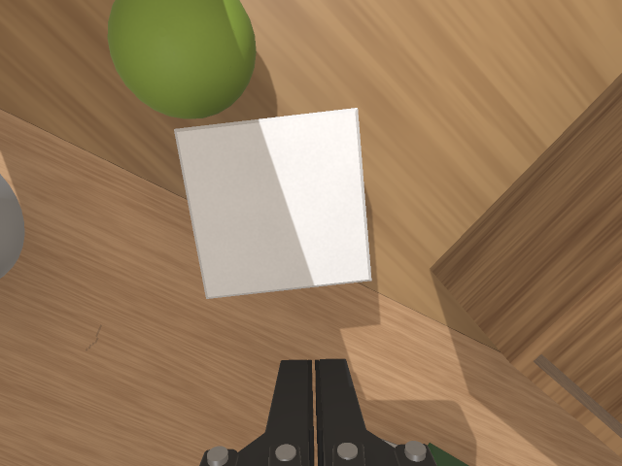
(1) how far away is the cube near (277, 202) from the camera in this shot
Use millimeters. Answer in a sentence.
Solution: The distance from the camera to the cube near (277, 202) is 106 millimetres.
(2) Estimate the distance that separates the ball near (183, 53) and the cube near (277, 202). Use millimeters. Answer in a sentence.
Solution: The straight-line distance between the ball near (183, 53) and the cube near (277, 202) is 43 millimetres.
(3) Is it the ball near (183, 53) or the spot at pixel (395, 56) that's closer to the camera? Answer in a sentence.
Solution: Measured from the camera, the closer of the ball near (183, 53) and the spot at pixel (395, 56) is the ball near (183, 53).
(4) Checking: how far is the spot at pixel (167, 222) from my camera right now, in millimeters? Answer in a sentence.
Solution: The spot at pixel (167, 222) has a depth from the camera of 152 millimetres.
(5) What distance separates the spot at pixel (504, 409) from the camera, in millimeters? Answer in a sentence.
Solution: The distance between the lens and the spot at pixel (504, 409) is 174 millimetres.
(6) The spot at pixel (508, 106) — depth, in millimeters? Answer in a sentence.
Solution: In this image, the depth of the spot at pixel (508, 106) is roughly 144 millimetres.
